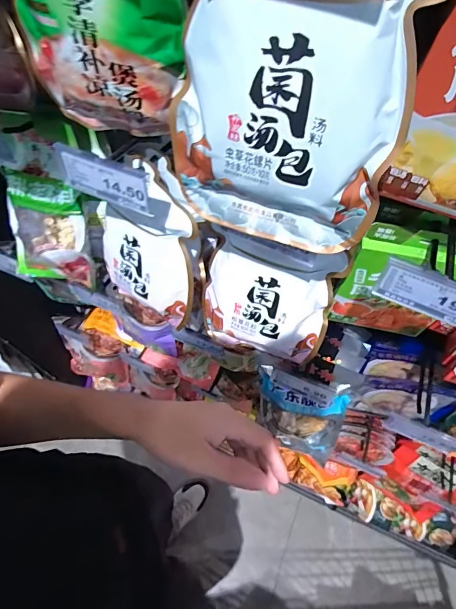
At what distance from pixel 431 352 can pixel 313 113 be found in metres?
0.552

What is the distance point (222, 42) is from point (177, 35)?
0.082m

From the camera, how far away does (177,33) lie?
265 mm

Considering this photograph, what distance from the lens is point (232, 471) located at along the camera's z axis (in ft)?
1.148

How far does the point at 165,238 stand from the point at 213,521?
1154 millimetres

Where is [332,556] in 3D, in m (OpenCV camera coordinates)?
(0.340, 0.778, 1.226)

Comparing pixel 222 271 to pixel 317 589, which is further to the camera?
pixel 317 589

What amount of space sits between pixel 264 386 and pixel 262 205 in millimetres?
461

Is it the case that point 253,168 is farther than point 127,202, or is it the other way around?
point 127,202

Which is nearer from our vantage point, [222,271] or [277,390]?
[222,271]

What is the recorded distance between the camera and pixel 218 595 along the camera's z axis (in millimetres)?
1197

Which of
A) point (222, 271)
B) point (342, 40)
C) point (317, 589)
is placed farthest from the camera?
point (317, 589)

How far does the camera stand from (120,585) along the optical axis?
422 millimetres

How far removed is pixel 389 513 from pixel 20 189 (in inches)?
48.22

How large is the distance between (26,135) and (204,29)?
338 mm

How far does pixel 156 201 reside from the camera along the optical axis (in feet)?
1.345

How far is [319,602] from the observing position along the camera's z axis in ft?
3.874

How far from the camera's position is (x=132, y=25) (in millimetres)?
254

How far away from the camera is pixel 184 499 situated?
1.285 meters

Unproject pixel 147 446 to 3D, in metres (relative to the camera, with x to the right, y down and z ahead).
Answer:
(-0.072, 0.126, 0.360)

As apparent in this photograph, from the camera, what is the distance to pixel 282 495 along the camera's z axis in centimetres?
129.8

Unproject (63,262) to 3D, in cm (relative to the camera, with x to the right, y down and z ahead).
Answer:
(-22.3, -6.4, 51.5)

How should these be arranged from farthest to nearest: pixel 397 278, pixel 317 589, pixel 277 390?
pixel 317 589 → pixel 277 390 → pixel 397 278
